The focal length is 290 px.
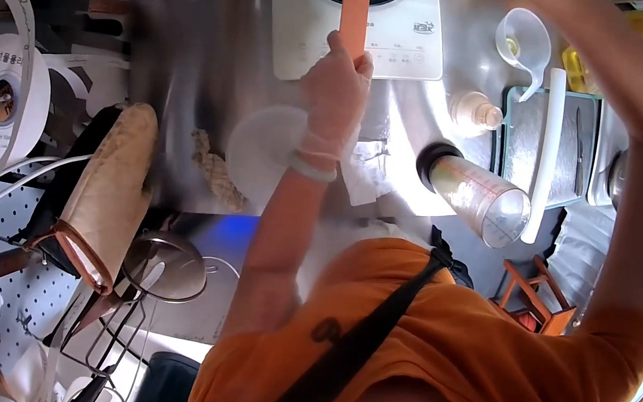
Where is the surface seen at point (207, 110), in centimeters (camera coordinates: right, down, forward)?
(-31.6, -24.5, 72.6)

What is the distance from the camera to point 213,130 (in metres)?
0.749

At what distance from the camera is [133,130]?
261 millimetres

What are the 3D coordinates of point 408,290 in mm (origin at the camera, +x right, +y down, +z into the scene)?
(99, 104, 312)

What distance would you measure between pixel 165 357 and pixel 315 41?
1.874 ft

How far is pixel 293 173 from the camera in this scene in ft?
1.105

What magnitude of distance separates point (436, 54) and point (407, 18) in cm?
7.6

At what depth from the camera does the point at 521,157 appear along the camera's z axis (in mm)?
505

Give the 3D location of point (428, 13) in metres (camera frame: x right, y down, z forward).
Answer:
(0.178, -0.301, 0.377)

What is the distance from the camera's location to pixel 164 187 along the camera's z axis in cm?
68.1

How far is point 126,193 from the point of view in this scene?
0.264m

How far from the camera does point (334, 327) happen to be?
0.245 metres

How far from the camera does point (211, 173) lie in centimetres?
48.7

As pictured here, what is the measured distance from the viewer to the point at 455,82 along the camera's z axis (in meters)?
0.471
